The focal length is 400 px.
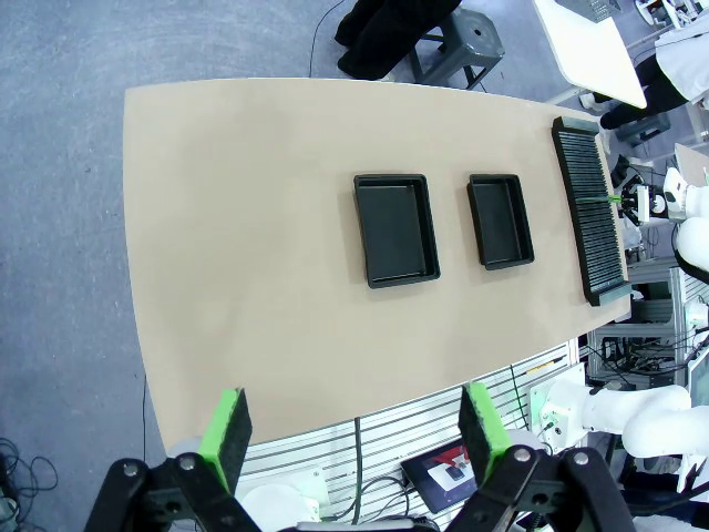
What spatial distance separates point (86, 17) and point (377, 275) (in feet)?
5.686

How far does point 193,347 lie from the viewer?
554 mm

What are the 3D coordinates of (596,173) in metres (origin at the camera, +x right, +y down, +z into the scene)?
(0.652, -0.265, 0.923)

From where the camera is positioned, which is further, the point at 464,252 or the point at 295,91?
the point at 464,252

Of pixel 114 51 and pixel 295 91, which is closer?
pixel 295 91

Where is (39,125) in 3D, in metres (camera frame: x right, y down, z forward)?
(-1.242, -0.571, 1.134)

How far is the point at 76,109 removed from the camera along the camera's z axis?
1201 mm

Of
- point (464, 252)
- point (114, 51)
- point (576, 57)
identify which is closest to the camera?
point (464, 252)

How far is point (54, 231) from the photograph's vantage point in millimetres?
1165

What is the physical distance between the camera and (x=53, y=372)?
1131mm

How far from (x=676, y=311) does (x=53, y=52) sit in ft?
10.031

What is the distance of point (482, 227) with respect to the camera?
0.742 m

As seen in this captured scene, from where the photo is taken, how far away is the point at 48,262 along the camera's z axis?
1.150m

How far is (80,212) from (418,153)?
1224 mm

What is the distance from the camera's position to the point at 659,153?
288.1 centimetres

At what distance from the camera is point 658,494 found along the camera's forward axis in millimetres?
1809

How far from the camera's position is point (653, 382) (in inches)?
68.84

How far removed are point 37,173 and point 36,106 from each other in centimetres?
29.6

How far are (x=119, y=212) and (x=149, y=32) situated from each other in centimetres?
79.6

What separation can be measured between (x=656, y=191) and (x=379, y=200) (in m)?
0.608

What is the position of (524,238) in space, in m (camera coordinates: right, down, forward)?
(0.358, -0.069, 0.793)

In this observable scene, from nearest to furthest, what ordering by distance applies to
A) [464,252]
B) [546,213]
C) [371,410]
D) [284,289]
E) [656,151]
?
[284,289], [371,410], [464,252], [546,213], [656,151]

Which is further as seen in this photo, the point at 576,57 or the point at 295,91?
the point at 576,57
